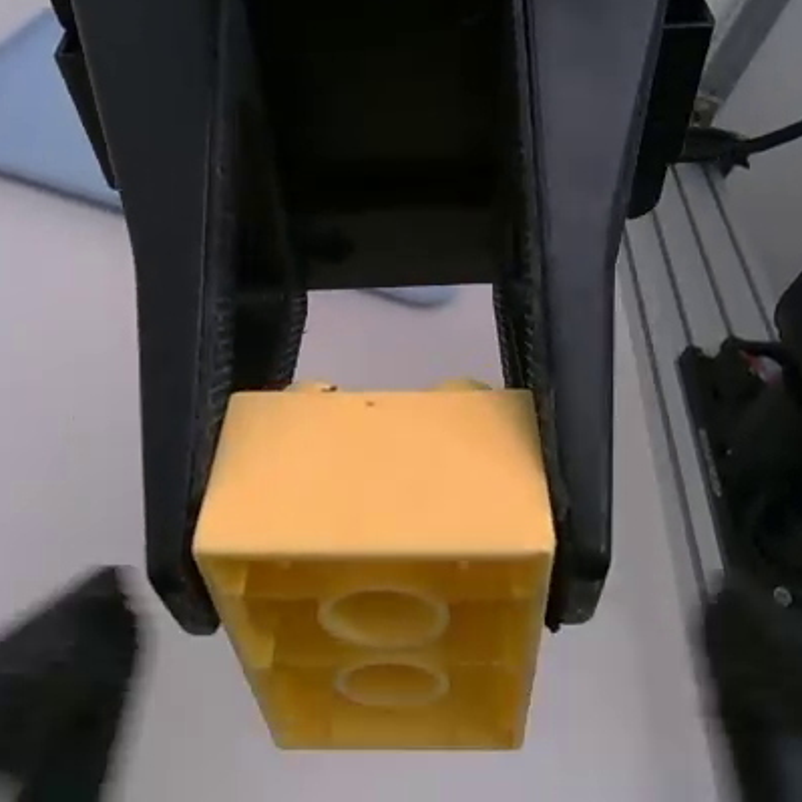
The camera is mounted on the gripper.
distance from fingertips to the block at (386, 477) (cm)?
about 3.2 centimeters
